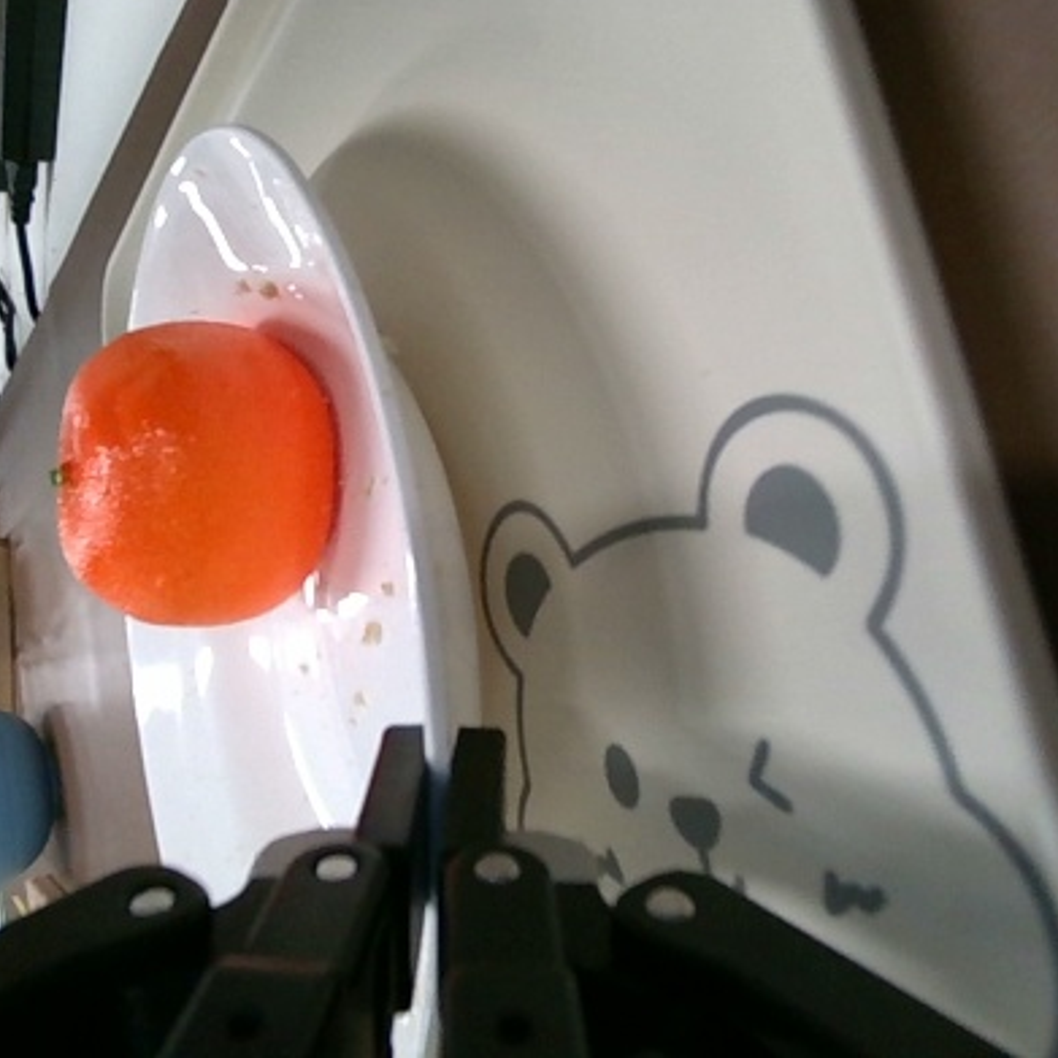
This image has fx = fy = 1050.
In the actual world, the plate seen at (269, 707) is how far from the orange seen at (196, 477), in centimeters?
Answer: ~10.2 centimeters
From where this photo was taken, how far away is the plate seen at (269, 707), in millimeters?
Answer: ~298 millimeters
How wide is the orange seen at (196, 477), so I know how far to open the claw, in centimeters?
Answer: ~6.2 centimeters
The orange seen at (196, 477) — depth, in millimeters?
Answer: ~224 millimeters
